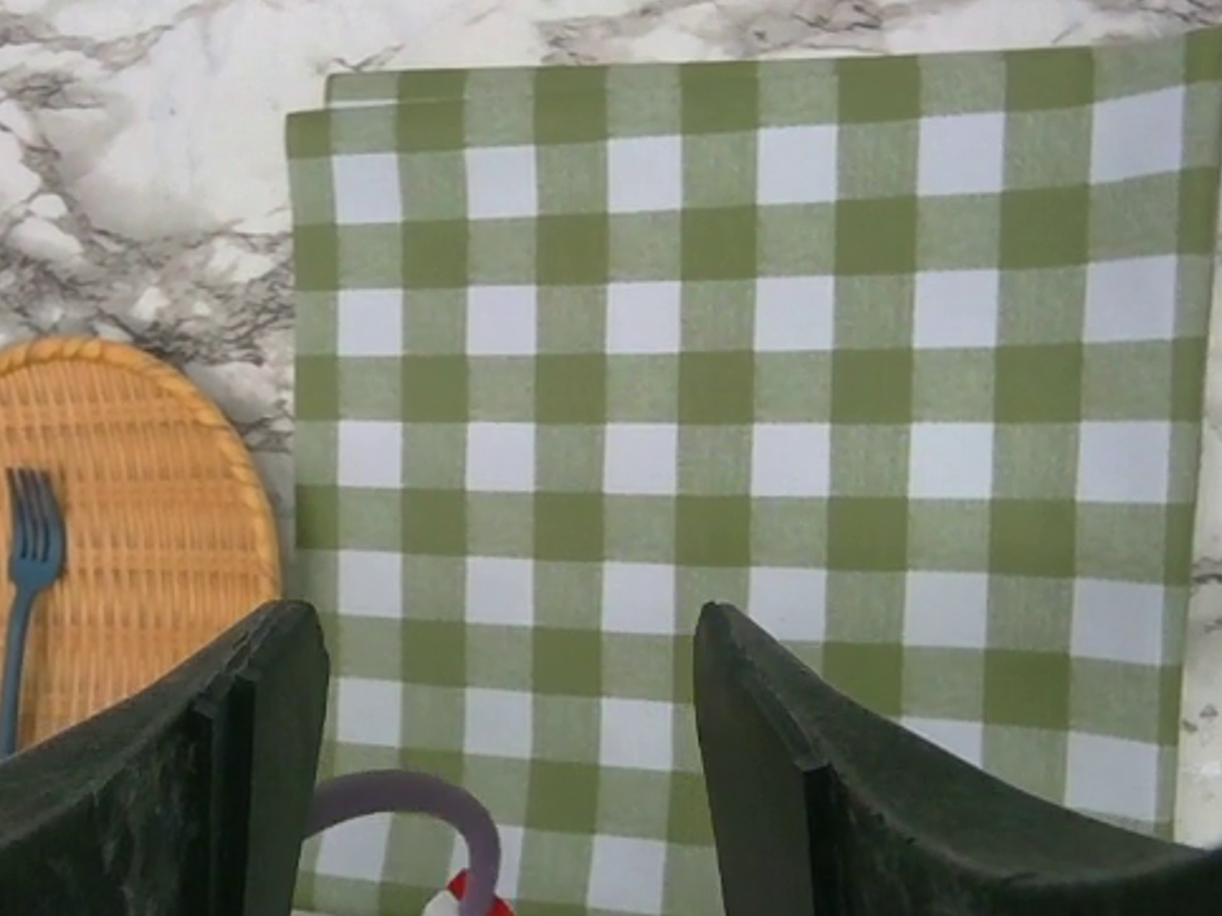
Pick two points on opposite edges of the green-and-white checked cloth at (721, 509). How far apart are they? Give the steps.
True span ≈ 29.8 cm
Edge pixels: (299, 531), (1194, 485)
Span in the image = √((1194 - 299)² + (531 - 485)²) = 896 px
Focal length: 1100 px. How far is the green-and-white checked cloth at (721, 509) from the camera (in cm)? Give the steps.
Depth = focal length · true span / span in the image = 1100 · 29.8 / 896 = 36.6 cm
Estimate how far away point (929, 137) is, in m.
0.344
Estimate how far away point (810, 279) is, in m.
0.358
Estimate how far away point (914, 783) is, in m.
0.084
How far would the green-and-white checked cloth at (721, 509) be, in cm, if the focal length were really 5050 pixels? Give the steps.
Depth = focal length · true span / span in the image = 5050 · 29.8 / 896 = 168.0 cm
